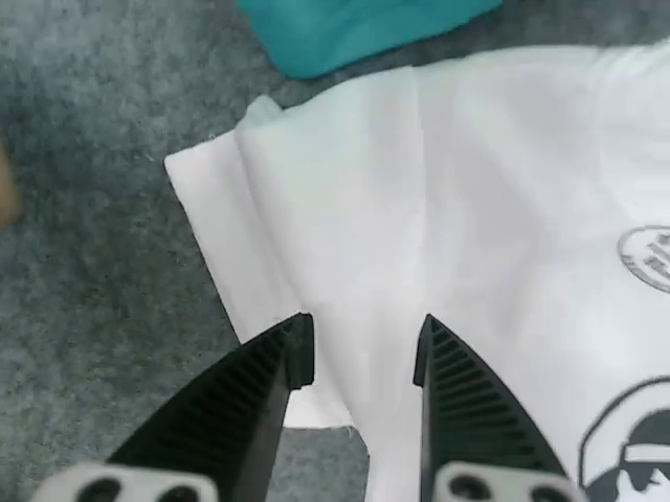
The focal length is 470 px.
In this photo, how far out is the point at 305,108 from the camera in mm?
147

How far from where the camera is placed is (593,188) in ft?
0.53

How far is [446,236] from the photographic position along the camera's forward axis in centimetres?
16.7

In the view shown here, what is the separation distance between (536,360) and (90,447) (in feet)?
0.60

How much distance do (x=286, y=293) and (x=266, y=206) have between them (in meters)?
0.03

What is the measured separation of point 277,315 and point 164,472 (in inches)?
3.96

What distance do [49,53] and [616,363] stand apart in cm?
22.4

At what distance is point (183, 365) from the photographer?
0.592 feet

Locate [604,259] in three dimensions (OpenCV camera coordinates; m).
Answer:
(0.094, 0.003, 0.171)

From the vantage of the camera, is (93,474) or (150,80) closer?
(93,474)

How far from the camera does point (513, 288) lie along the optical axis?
0.17m

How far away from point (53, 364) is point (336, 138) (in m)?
0.14

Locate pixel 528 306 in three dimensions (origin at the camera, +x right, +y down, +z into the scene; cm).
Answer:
(6.8, 2.1, 17.7)

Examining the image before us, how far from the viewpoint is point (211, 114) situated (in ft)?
0.49

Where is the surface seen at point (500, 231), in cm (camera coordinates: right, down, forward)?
(5.5, -0.7, 16.7)

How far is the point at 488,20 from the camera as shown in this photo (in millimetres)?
142

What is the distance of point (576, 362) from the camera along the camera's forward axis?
0.607ft

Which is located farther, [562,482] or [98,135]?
[98,135]

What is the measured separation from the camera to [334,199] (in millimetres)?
158

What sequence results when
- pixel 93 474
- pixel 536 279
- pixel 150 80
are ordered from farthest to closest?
pixel 536 279
pixel 150 80
pixel 93 474

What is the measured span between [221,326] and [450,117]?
11.0cm

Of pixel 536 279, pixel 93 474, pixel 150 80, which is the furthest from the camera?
pixel 536 279
